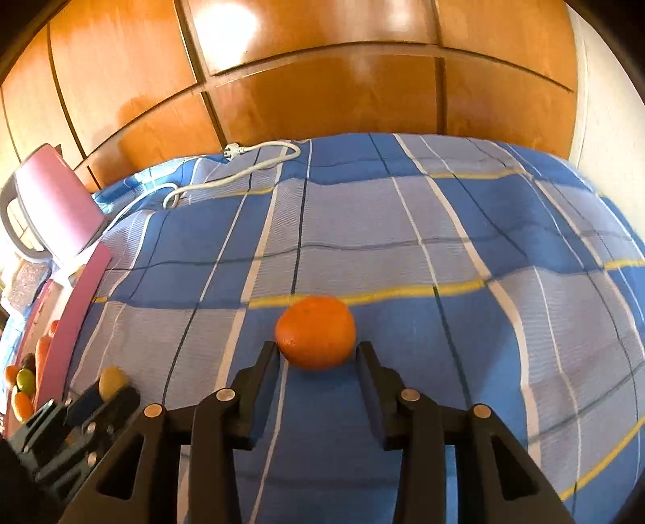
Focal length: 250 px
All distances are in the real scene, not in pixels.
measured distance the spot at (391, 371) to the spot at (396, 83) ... 41.5cm
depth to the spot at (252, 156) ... 31.9cm
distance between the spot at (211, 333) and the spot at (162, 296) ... 7.8cm
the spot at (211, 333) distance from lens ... 15.6cm
